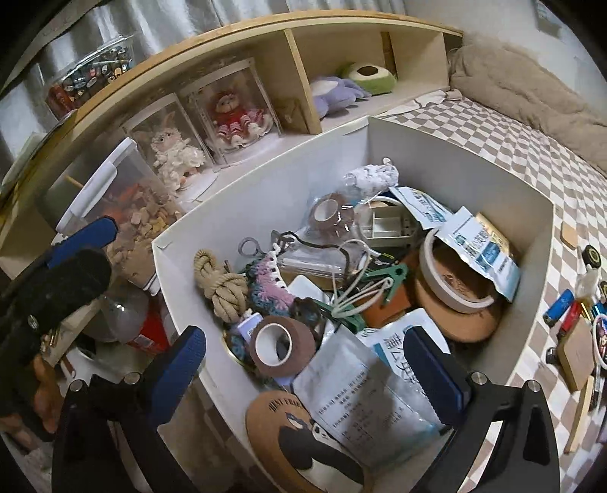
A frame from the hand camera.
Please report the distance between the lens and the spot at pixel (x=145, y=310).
32.3 cm

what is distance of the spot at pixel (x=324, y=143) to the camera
25.2 cm

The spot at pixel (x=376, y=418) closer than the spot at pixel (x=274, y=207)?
Yes

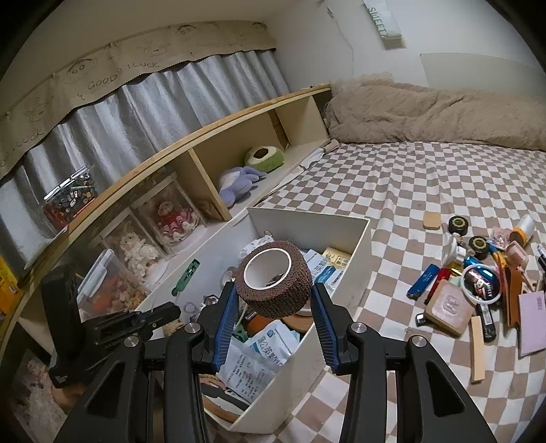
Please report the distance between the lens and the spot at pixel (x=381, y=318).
26.7 cm

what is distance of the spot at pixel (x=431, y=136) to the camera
62.1 cm

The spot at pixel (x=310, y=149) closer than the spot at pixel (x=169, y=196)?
No

